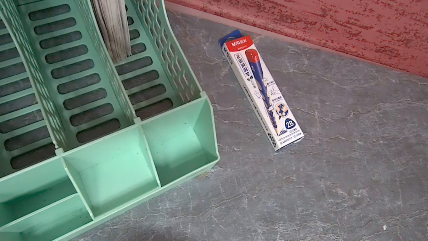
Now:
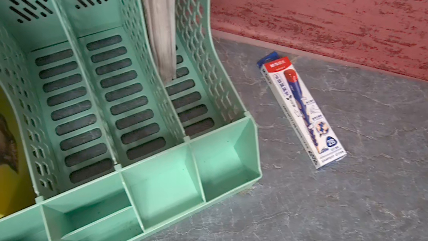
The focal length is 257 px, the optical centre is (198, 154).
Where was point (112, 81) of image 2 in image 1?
[59, 56]
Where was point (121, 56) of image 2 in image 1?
[69, 28]
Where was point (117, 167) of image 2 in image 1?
[59, 152]
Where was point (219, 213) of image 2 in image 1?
[177, 198]
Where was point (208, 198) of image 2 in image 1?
[163, 183]
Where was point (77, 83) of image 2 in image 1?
[18, 57]
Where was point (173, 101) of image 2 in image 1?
[127, 80]
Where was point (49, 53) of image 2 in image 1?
out of view
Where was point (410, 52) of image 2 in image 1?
[367, 35]
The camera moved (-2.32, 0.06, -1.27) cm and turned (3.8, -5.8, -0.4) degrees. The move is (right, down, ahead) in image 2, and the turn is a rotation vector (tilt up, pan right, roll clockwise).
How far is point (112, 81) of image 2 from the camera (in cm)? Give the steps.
Match in image 1: (59, 56)
Lens distortion: small, but non-square pixels can throw off triangulation
Estimated depth: about 40.3 cm
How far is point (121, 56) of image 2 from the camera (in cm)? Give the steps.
Match in image 1: (69, 28)
Lens distortion: small, but non-square pixels can throw off triangulation
Estimated depth: about 41.8 cm
